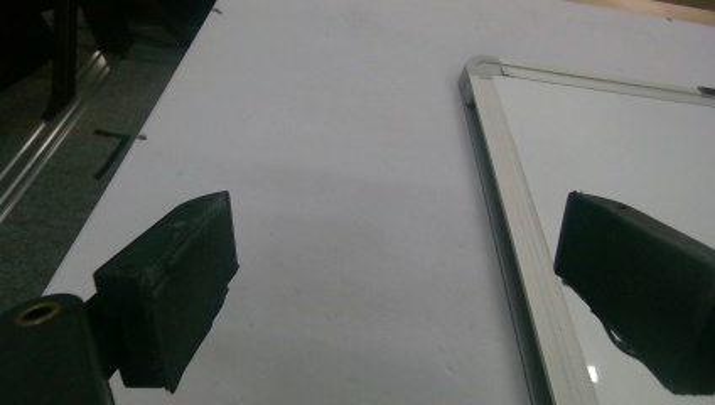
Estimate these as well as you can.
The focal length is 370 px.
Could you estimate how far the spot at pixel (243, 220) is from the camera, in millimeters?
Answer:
~153 mm
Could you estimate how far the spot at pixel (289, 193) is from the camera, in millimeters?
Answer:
~165 mm
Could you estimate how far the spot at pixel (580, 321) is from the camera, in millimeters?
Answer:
~147 mm
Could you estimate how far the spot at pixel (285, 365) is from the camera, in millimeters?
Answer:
~122 mm
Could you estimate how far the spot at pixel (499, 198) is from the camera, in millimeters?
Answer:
~169 mm
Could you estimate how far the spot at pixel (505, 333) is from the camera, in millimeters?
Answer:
~141 mm
